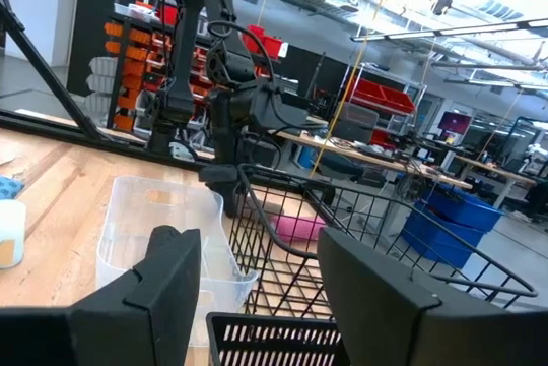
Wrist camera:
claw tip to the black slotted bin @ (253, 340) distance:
8 inches.
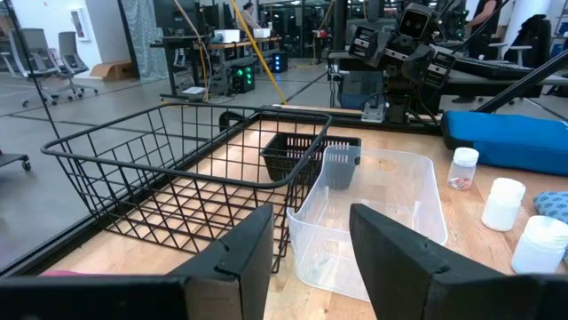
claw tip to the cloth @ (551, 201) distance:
17 inches.
